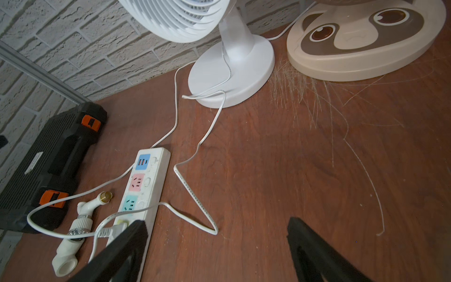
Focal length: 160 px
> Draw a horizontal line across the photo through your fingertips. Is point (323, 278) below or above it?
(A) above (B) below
(B)
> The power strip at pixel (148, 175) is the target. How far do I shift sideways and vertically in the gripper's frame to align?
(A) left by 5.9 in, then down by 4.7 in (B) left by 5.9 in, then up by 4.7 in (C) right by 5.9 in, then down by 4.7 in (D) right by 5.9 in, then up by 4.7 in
(A)
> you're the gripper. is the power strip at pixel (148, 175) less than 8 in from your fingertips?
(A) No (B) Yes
(A)
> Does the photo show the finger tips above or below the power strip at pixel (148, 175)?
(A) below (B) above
(A)
